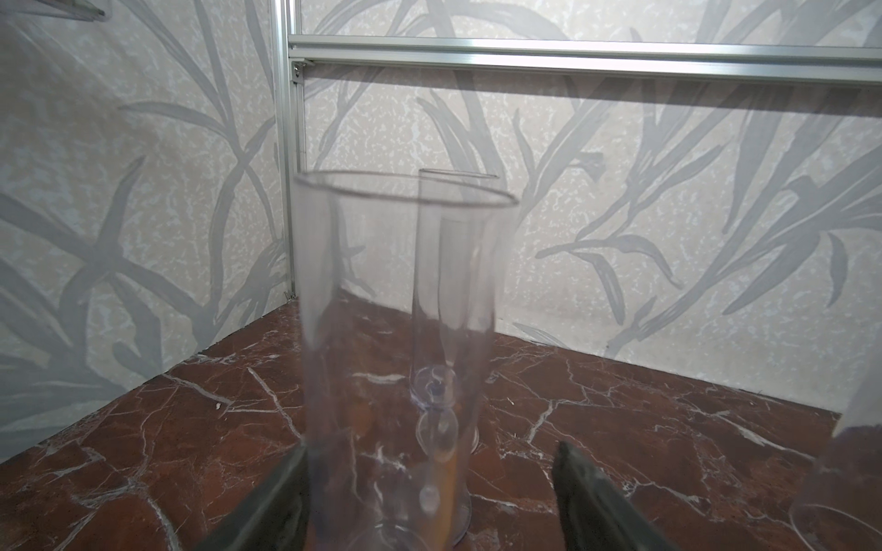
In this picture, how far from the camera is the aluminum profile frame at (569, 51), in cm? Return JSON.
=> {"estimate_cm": 40.2}
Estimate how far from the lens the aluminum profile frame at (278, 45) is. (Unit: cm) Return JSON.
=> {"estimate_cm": 49.9}
